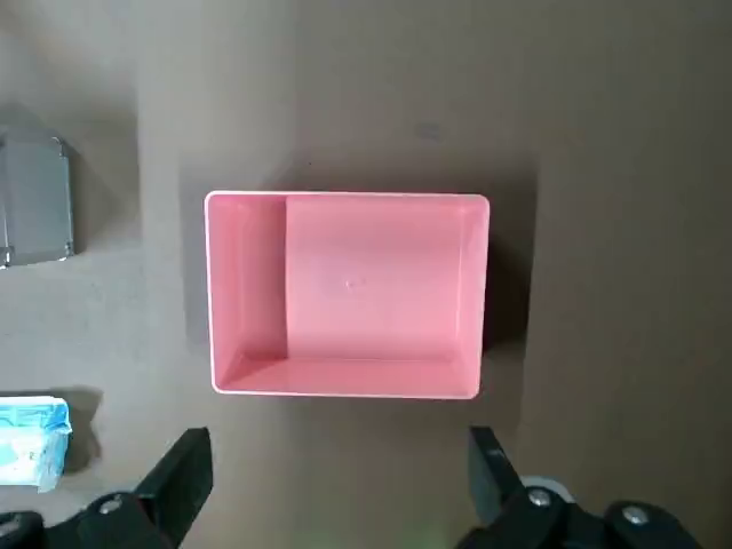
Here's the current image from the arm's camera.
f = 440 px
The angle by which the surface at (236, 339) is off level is 85 degrees.
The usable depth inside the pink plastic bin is 3.8 inches.
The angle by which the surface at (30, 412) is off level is 31 degrees.
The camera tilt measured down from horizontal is 82 degrees.
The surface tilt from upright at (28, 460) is 80 degrees.
